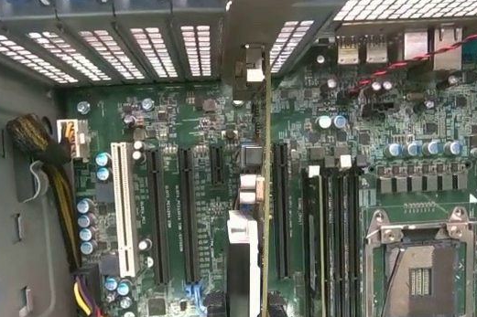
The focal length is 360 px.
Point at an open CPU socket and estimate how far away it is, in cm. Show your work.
Position in the image: (421, 279)
Edge pixels: (366, 276), (472, 273)
Apparent span = √((472 − 366)² + (276 − 273)²) = 106 px
Real span ≈ 7.6 cm
Distance = focal length × real span / apparent span = 360 × 7.6 / 106 = 25.8 cm
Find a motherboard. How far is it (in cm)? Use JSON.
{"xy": [178, 152], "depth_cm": 23.8}
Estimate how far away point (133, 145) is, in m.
0.234
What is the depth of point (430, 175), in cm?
24.1
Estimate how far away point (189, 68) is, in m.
0.204
